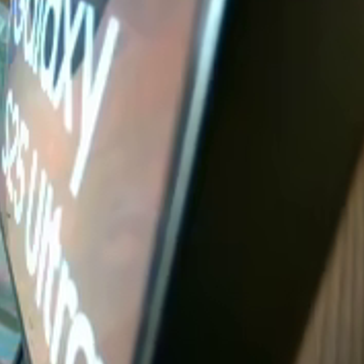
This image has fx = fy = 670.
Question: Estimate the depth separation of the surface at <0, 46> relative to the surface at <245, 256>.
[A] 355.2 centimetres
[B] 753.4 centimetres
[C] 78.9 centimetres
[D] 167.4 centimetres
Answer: C

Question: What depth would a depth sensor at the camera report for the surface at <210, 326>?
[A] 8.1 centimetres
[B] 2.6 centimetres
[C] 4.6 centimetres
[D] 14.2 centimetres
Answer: C

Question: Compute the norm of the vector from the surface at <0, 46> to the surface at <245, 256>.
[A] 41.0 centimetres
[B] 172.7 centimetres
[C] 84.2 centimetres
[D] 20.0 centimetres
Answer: C

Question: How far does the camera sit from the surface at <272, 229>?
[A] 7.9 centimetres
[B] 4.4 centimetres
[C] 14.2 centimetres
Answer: B

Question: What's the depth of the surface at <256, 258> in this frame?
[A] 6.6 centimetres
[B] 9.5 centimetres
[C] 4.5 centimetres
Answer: C

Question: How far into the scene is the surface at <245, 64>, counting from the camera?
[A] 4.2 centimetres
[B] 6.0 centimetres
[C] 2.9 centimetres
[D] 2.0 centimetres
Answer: A

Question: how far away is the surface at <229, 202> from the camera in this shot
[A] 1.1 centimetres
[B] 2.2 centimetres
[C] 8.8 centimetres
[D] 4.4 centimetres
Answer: D

